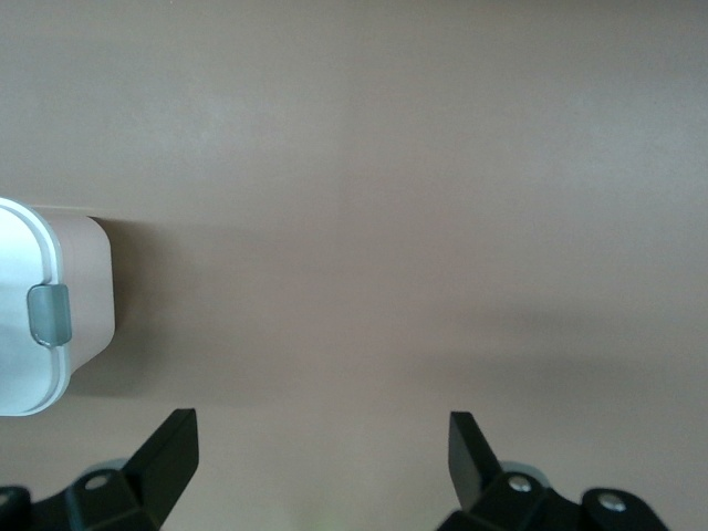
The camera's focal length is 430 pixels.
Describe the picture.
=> A white container with a pale lid and a grey clip sits at the left edge of a plain beige surface, with two black gripper fingers at the bottom.
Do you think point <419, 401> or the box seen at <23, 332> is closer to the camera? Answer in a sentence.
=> The box seen at <23, 332> is closest.
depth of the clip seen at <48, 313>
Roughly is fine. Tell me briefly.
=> 0.42 meters.
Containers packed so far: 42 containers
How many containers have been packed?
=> 42 containers
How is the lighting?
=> Dim and soft, with gentle shadows
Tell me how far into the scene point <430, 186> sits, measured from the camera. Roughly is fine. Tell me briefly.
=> 0.55 meters, roughly.
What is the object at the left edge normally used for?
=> Storing things, often food
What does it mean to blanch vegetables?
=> Boil briefly, then cool in ice water
